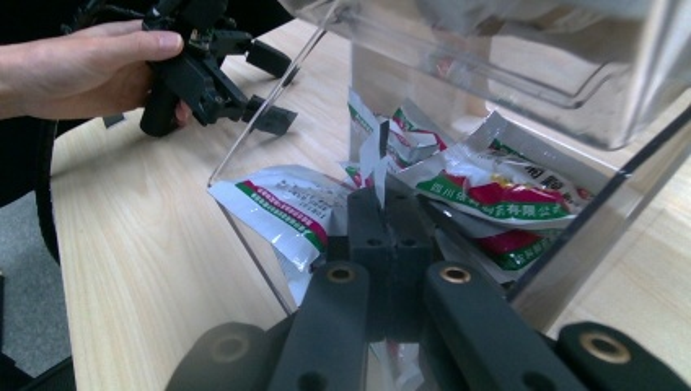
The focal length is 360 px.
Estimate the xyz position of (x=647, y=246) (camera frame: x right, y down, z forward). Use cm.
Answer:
(16.0, 2.7, 18.5)

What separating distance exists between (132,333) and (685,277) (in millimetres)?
298

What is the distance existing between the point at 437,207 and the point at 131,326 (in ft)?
0.635

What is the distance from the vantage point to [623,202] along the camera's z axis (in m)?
0.090

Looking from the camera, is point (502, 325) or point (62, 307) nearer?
point (502, 325)

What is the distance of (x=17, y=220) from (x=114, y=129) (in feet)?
4.697

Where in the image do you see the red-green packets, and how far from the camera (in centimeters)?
(497,196), 12.1 centimeters

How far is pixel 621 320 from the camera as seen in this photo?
0.166m

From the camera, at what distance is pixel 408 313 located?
83mm

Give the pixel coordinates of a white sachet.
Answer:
(377, 166)

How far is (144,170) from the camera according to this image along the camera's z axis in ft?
1.020

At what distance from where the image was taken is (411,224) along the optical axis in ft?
0.290

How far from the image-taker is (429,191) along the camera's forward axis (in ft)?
0.440

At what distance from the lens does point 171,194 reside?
0.926 feet

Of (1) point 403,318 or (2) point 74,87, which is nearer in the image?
(1) point 403,318

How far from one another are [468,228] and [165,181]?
250 millimetres

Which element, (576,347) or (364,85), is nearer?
(576,347)

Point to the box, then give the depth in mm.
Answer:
(571,237), 80 mm

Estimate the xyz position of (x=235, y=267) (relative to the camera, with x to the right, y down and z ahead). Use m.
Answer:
(-0.070, 0.046, 0.225)

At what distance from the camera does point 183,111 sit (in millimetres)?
314
